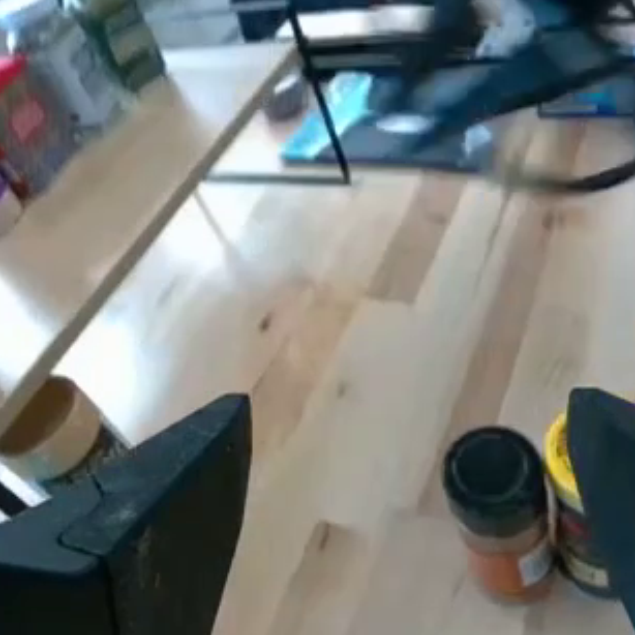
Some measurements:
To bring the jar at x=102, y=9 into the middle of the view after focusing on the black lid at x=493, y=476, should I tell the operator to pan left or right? left
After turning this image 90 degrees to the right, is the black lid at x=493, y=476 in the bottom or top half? bottom
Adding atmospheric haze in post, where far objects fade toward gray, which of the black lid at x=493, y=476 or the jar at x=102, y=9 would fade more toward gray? the jar
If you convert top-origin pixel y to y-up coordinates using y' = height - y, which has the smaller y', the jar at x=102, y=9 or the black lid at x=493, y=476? the black lid
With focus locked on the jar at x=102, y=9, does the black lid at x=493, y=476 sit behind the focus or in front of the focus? in front of the focus
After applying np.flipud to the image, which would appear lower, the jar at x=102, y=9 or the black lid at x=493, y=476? the jar
